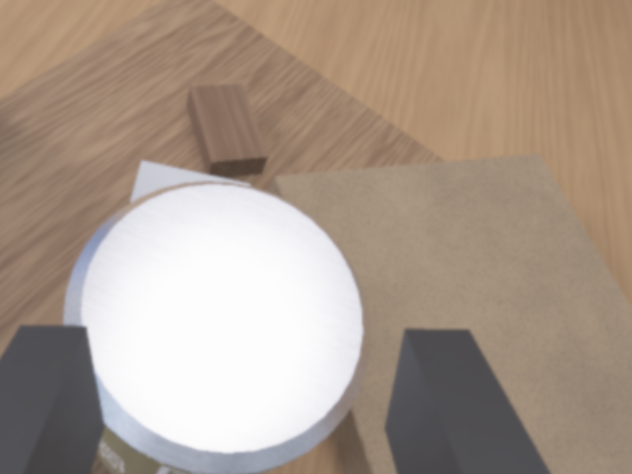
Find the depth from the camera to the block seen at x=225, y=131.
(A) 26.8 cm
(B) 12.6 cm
A
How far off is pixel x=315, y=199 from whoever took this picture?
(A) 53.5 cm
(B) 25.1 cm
B
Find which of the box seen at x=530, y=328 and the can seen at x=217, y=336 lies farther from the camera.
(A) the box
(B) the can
A
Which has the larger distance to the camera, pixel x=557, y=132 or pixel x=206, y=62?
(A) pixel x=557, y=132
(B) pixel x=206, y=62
A
